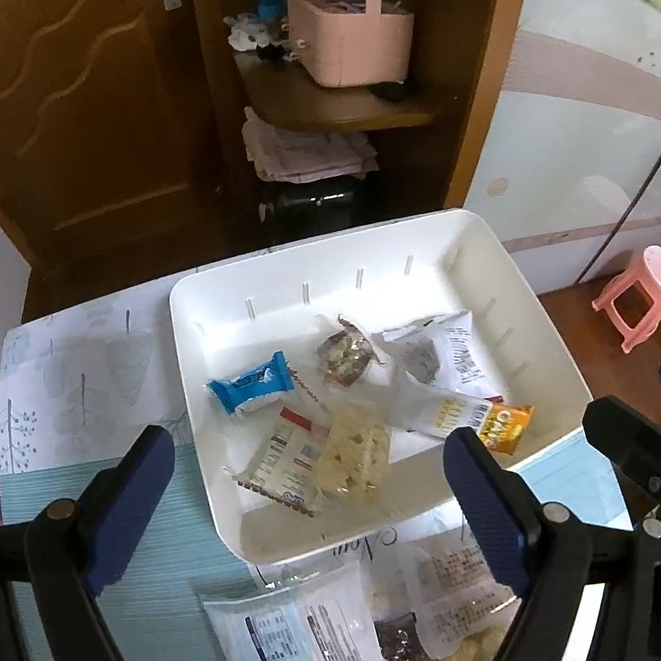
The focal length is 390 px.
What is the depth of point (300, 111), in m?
0.540
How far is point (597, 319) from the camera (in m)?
1.134
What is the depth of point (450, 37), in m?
0.423
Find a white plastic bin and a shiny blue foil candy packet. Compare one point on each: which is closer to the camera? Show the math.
White plastic bin: pixel (395, 273), depth ≈ 41.0 cm
Shiny blue foil candy packet: pixel (260, 386), depth ≈ 34.0 cm
Compare the depths: 34.0 < 41.0
Answer: shiny blue foil candy packet
